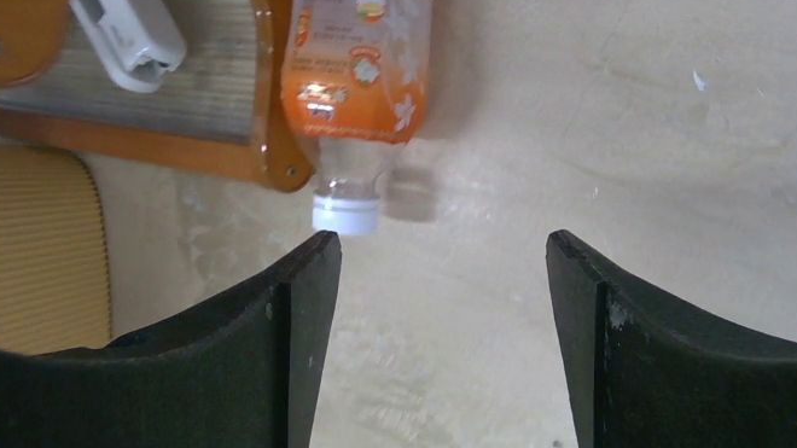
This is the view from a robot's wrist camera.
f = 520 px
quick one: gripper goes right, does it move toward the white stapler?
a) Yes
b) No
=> b
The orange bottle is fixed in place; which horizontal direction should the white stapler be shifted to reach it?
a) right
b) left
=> a
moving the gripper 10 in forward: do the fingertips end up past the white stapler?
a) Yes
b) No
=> a
